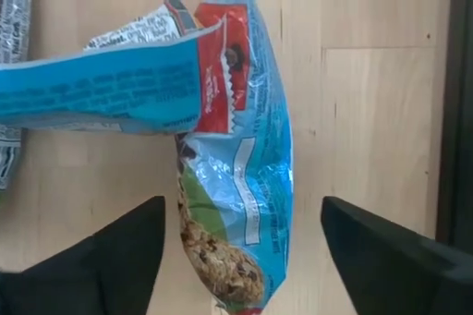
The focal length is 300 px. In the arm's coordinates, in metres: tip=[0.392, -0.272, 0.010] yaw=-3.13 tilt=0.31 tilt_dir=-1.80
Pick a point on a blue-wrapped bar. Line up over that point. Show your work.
Blue-wrapped bar: at (236, 185)
Spot straight below the gripper: (242, 215)
Error right in the image ≈ -0.005 m
Error up in the image ≈ 0.014 m
Image right, in the arm's axes = (cos(yaw), sin(yaw)) = (cos(-3.13), sin(-3.13)) = (-1.000, -0.012)
Image up, in the arm's axes = (-sin(yaw), cos(yaw)) = (0.012, -1.000)
Move = error right * image right + error up * image up = -0.005 * (-1.000, -0.012) + 0.014 * (0.012, -1.000) = (0.005, -0.014) m
Goal = tip + move = (0.392, -0.272) + (0.005, -0.014) = (0.397, -0.286) m
Length of the move = sqrt(0.005^2 + (-0.014)^2) = 0.015 m
Lined up before moving (within 0.02 m)? 0.015 < 0.02, so yes
